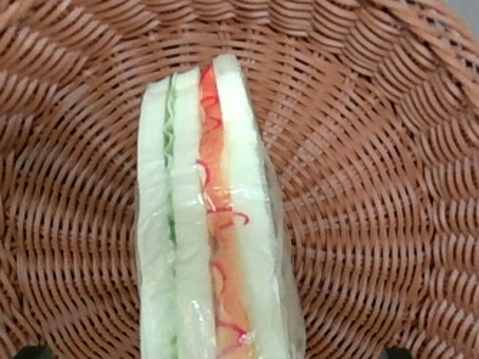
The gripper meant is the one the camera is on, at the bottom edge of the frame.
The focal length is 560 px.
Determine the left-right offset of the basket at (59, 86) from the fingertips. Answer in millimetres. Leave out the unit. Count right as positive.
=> -86
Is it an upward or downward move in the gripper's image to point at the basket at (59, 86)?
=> up
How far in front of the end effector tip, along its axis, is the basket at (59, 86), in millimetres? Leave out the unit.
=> 122
